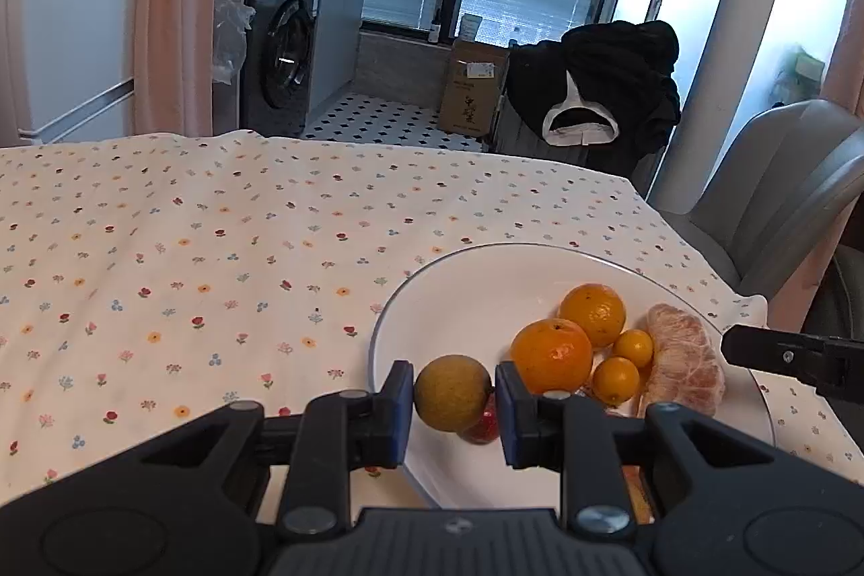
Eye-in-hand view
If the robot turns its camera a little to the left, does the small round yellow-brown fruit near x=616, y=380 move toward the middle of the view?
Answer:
no
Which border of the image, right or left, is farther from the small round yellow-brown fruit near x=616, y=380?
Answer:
left
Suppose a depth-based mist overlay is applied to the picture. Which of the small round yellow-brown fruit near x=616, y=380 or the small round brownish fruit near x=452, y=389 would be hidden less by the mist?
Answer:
the small round brownish fruit
